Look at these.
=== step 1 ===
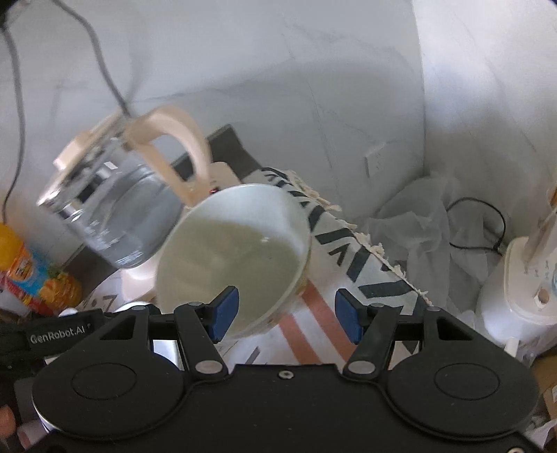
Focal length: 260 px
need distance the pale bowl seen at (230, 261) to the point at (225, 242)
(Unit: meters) 0.023 metres.
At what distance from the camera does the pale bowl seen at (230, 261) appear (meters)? 0.286 metres.
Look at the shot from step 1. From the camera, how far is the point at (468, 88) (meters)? 0.469 metres.
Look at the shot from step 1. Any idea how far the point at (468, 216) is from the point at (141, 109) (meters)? 0.918 metres.
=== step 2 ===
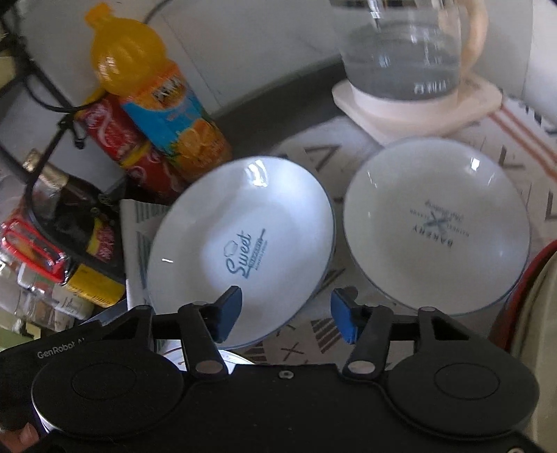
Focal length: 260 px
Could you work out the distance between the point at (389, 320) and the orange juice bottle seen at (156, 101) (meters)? 0.290 metres.
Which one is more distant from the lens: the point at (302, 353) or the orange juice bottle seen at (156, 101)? The orange juice bottle seen at (156, 101).
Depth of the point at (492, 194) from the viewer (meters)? 0.193 metres.
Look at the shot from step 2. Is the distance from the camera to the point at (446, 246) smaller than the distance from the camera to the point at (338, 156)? Yep.
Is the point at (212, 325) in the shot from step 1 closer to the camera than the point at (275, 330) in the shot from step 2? Yep.
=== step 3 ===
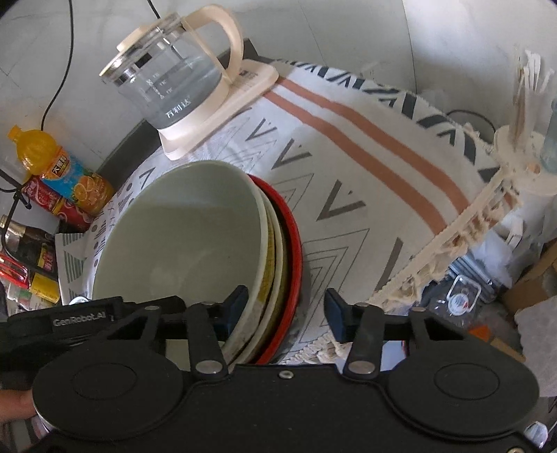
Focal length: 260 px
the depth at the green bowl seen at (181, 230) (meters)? 0.182 metres.
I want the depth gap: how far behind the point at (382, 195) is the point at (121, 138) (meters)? 0.246 metres.
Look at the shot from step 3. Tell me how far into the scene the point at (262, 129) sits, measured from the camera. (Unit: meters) 0.332 metres.
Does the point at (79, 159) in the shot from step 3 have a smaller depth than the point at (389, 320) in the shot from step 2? Nope.
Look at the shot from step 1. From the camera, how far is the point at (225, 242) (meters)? 0.282 metres.
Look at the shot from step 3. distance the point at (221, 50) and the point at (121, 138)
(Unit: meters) 0.295 metres.
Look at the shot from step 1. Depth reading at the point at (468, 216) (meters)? 0.698 metres.
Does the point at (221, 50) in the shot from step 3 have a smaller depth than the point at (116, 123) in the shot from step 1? Nope.
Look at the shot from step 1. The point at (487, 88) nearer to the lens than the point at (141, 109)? Nope.
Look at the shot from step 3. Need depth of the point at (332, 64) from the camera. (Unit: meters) 0.617 metres.
